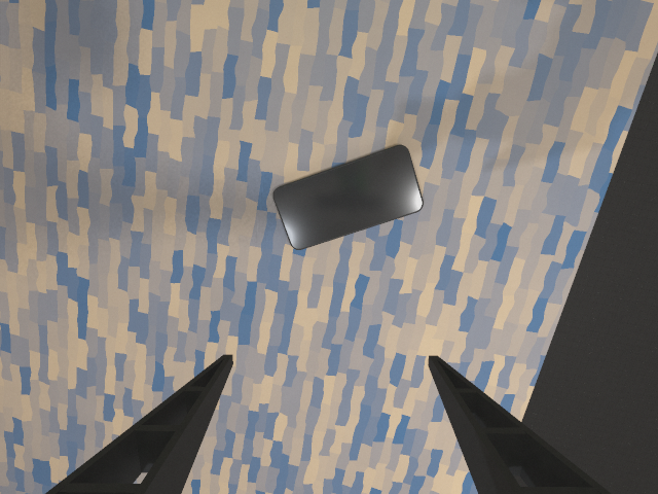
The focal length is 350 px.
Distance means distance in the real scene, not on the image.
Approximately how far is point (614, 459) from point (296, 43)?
188.1cm

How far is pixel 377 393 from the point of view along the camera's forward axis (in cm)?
43.2

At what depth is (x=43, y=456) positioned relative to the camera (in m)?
0.487

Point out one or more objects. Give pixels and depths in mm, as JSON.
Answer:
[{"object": "phone", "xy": [349, 198], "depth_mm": 371}]

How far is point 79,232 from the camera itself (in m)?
0.408

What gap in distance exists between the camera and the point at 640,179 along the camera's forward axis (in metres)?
1.148

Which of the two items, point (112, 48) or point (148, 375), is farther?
point (148, 375)

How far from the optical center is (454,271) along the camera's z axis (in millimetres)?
391

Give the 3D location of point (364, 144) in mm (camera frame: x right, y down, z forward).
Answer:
(37, -107, 366)

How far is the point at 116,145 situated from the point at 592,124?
19.43 inches

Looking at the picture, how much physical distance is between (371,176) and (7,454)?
2.050 feet

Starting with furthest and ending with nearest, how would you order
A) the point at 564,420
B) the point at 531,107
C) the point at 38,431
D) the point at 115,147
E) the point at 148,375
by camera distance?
the point at 564,420
the point at 38,431
the point at 148,375
the point at 115,147
the point at 531,107

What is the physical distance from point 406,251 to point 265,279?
164 millimetres

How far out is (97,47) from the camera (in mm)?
360

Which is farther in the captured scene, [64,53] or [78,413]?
[78,413]

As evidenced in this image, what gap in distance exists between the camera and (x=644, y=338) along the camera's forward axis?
1.271 m

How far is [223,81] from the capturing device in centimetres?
36.0

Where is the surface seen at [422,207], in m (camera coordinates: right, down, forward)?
(0.098, -0.042, 0.370)
